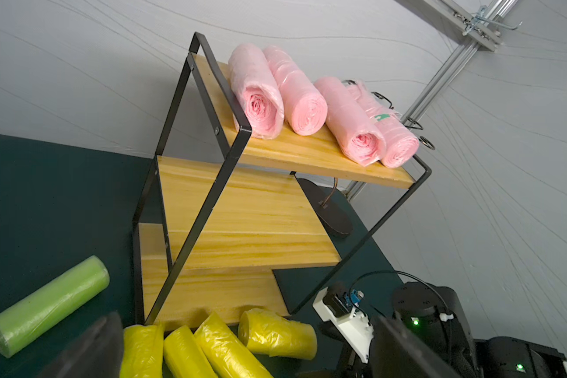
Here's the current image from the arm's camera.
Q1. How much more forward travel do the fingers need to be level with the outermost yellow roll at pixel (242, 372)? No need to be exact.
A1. Around 19 cm.

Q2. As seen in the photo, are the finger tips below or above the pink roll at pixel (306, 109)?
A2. Below.

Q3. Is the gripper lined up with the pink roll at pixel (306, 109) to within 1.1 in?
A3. No.

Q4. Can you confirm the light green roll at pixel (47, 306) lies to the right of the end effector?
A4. No.

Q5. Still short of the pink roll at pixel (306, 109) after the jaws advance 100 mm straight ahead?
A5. Yes.

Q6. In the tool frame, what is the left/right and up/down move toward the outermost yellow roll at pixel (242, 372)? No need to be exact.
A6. 1 cm to the left, then 34 cm down.

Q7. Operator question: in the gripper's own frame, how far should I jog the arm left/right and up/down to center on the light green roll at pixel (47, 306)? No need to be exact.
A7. 26 cm to the left, then 23 cm down.

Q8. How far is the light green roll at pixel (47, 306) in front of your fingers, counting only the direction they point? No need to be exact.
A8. Around 20 cm.

